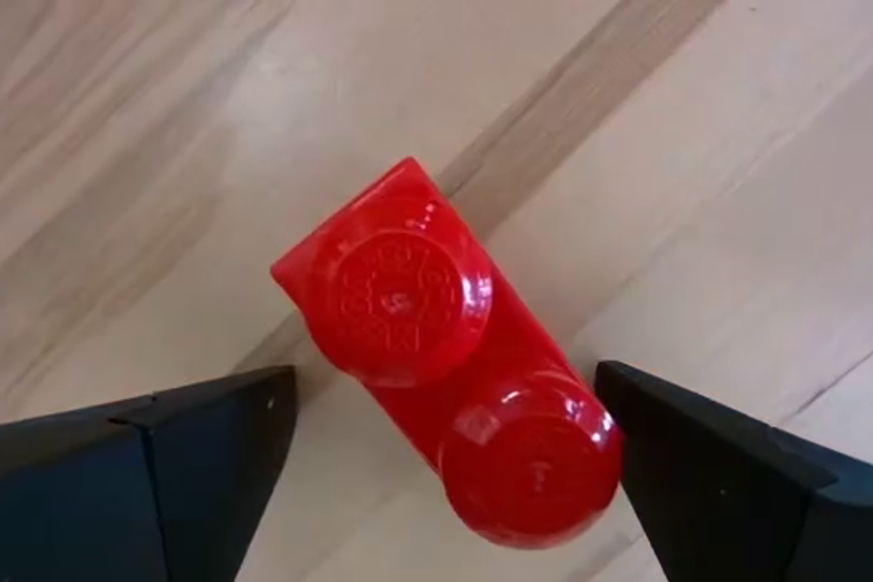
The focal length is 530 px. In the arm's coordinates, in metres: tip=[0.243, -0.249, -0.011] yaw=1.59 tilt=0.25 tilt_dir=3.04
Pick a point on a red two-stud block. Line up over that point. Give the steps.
Red two-stud block: pixel (422, 324)
Going straight down, the gripper lands at: (438, 386)
Gap right in the picture ≈ -0.007 m
Gap up in the picture ≈ 0.019 m
Picture right, in the arm's axes = (cos(yaw), sin(yaw)) = (cos(1.59), sin(1.59)) = (-0.019, 1.000)
Picture up, in the arm's axes = (-sin(yaw), cos(yaw)) = (-1.000, -0.019)
Move = gap right × picture right + gap up × picture up = -0.007 × (-0.019, 1.000) + 0.019 × (-1.000, -0.019) = (-0.019, -0.007) m
Goal = tip + move = (0.243, -0.249) + (-0.019, -0.007) = (0.224, -0.256) m
Length of the move = √((-0.019)² + (-0.007)²) = 0.02025 m
Lined up already (within 0.02 m)? 0.02025 ≥ 0.02, so no
